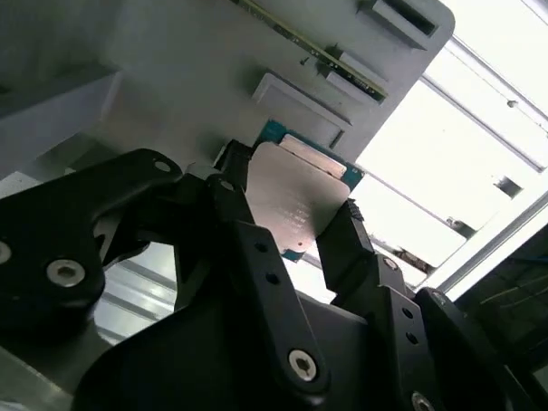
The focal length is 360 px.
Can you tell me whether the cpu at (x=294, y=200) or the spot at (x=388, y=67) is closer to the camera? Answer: The cpu at (x=294, y=200), by the look of it.
